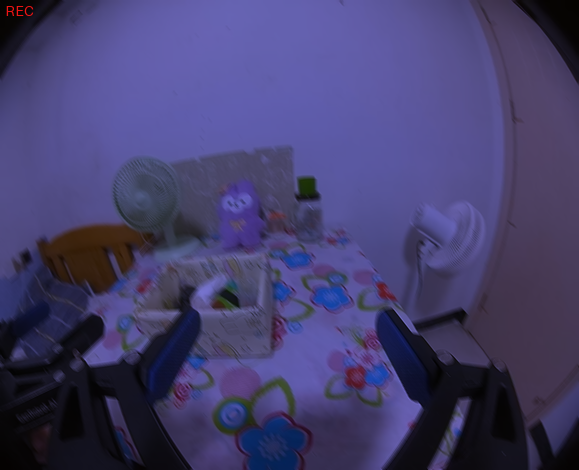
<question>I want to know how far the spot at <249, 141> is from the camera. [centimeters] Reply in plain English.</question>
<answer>The camera is 65.5 centimeters from the spot at <249, 141>.</answer>
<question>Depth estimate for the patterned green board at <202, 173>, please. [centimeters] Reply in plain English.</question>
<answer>Somewhere near 68.7 centimeters.</answer>
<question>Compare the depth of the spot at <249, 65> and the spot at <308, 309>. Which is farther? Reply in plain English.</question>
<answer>The spot at <249, 65>, by depth.</answer>
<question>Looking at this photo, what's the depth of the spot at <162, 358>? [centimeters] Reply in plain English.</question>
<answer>The depth is 7.0 centimeters.</answer>
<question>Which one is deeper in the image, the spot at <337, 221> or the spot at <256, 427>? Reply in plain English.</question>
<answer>I think the spot at <337, 221>.</answer>
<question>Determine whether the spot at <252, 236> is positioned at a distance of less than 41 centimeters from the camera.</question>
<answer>no</answer>
